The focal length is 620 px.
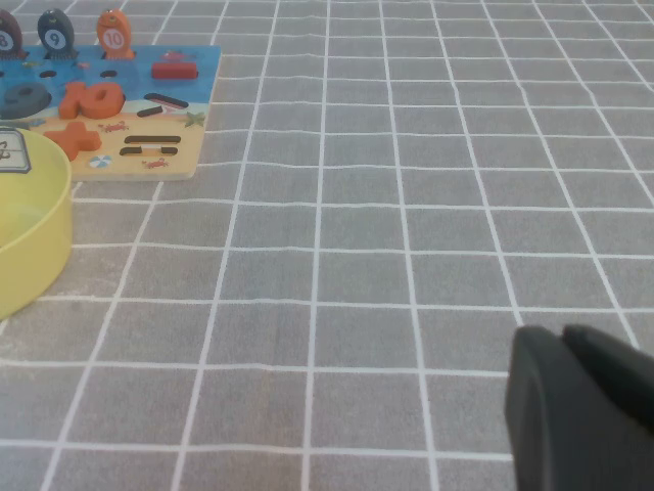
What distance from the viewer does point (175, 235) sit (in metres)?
0.348

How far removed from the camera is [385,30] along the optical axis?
545 mm

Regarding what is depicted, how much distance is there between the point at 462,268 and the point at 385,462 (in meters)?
0.119

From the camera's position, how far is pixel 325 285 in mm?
313

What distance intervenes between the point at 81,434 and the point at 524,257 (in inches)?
8.97

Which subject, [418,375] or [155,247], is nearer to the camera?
[418,375]

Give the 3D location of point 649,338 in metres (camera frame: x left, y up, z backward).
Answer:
(-0.150, -0.039, -0.282)

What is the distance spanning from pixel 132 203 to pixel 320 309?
145mm

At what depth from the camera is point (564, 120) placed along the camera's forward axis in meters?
0.427

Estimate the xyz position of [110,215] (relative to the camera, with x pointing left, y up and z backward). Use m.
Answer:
(0.122, 0.022, -0.364)

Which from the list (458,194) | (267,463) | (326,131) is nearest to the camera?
(267,463)

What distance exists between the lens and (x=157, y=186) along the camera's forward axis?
0.383 metres

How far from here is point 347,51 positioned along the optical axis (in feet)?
1.697

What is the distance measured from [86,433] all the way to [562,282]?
23.1 cm

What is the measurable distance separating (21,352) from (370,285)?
16.8 centimetres

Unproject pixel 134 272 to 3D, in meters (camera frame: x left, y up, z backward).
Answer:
(0.097, -0.011, -0.326)

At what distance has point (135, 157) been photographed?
40.0 centimetres

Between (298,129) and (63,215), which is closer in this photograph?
(63,215)

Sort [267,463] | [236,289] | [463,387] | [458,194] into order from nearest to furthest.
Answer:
1. [267,463]
2. [463,387]
3. [236,289]
4. [458,194]

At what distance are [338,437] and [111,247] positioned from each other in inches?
6.80

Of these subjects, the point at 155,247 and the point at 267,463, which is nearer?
the point at 267,463

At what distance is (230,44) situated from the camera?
0.530 meters

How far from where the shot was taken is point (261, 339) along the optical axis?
0.287m
